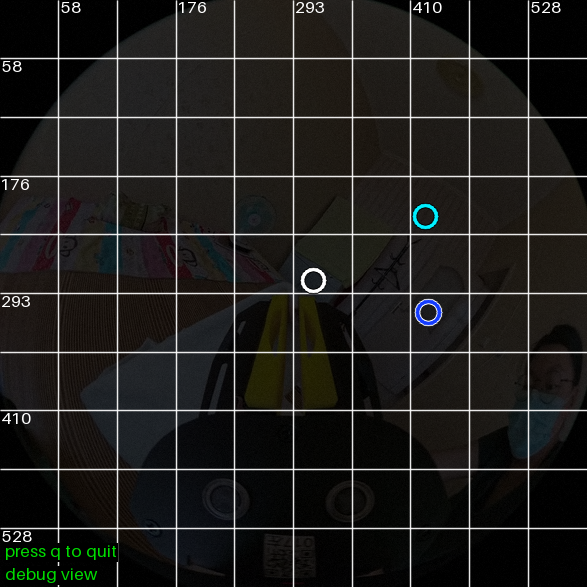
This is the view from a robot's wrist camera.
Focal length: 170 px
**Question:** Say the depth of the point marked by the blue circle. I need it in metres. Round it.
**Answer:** 2.4 m

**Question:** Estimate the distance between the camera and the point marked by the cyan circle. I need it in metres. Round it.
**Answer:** 2.3 m

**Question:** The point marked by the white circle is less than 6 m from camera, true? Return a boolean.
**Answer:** true

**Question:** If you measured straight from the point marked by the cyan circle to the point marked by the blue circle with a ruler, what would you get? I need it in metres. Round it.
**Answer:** 1.6 m

